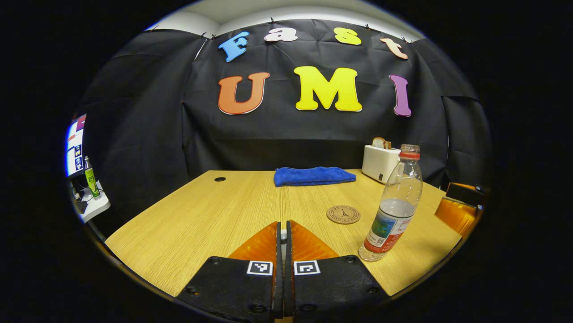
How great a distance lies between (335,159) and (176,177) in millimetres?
946

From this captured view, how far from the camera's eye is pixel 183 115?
707mm

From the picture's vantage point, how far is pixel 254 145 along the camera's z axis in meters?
0.724

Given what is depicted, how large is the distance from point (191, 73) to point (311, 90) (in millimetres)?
856

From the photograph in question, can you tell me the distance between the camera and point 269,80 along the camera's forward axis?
670 millimetres

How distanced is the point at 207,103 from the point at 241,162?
0.476 meters

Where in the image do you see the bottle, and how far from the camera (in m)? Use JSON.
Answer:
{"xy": [394, 206], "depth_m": 0.128}

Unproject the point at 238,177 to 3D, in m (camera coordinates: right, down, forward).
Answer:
(-0.216, 0.064, 0.640)

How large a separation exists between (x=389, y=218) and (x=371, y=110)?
706 mm

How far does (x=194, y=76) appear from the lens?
0.654 metres

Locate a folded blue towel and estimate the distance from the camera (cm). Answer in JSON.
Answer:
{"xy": [314, 176], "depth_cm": 55.9}

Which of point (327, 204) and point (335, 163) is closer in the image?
point (327, 204)

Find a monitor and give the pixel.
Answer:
(74,146)

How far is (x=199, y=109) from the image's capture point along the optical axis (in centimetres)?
71.1

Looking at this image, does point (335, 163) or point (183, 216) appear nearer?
point (183, 216)

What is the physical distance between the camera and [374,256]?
14.3cm

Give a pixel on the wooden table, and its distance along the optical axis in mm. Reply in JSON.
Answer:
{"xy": [197, 220], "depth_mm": 286}

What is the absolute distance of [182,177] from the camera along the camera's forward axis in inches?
29.57

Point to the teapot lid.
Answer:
(283, 234)

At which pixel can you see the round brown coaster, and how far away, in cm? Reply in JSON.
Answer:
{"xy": [343, 214], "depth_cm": 32.5}

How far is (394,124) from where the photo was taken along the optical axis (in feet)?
1.971

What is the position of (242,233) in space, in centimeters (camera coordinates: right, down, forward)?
(-8.9, 16.4, 26.1)

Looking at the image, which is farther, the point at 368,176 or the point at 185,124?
the point at 185,124
